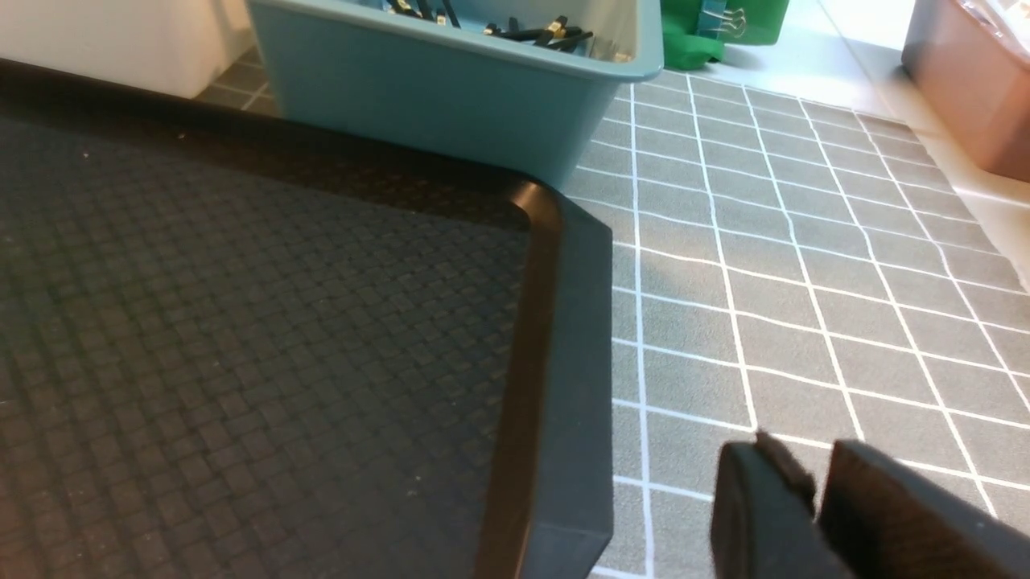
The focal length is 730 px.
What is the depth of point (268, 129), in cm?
39.5
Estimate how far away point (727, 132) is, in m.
0.56
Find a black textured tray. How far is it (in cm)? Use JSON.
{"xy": [306, 300], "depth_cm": 30.7}
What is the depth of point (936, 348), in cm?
38.2
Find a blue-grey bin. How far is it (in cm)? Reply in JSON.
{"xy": [405, 81], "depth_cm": 37.8}
